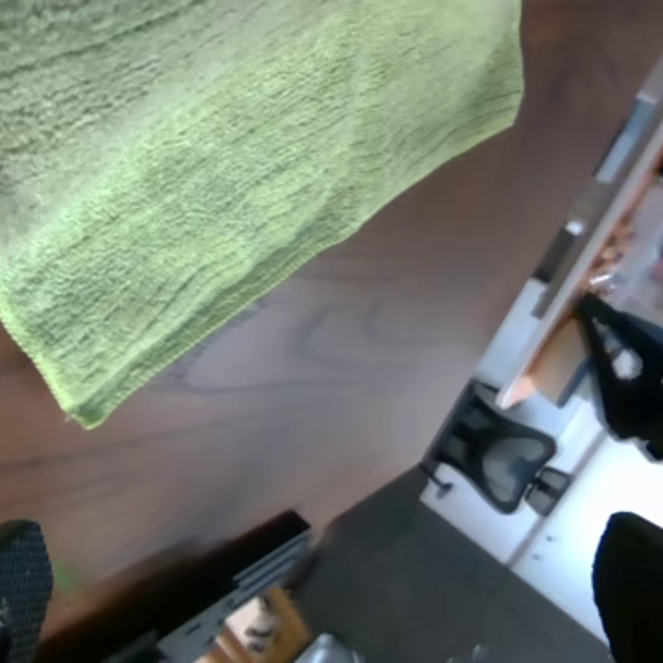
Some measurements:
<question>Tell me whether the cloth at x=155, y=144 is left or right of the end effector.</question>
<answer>From what I can see, left.</answer>
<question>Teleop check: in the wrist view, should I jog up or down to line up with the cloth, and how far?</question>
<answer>Estimate: 4.4 centimeters up.</answer>
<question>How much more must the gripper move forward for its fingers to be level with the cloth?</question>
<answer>Something like 11.7 centimeters.</answer>
